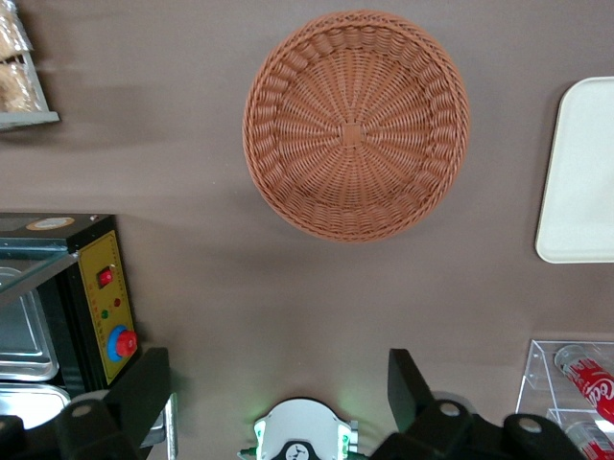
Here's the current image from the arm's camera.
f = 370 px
lens-to-point (358, 325) distance (cm)	64.2
point (510, 81) depth value (cm)	49.8
pixel of the red button	(127, 344)
